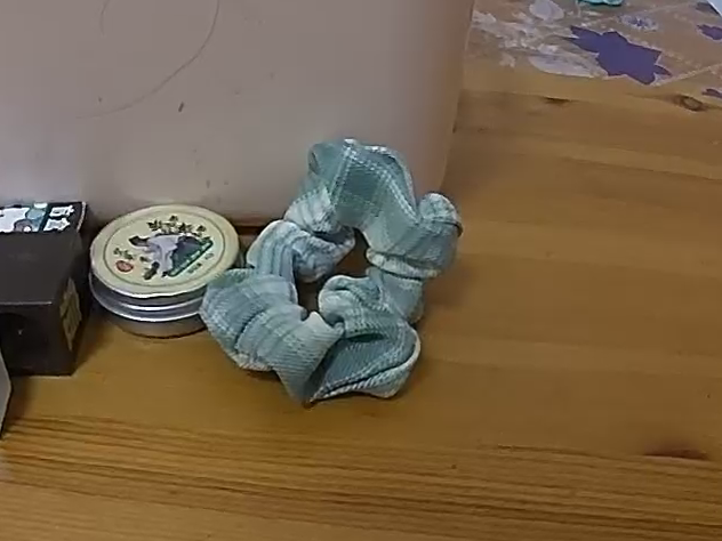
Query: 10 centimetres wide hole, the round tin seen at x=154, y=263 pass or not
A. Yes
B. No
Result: A
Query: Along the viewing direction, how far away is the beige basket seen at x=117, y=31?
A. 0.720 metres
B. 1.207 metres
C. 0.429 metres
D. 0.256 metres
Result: D
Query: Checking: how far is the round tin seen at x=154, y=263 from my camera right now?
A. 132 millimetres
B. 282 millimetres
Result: B
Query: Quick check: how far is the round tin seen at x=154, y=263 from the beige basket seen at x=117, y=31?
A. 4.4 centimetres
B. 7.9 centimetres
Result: B
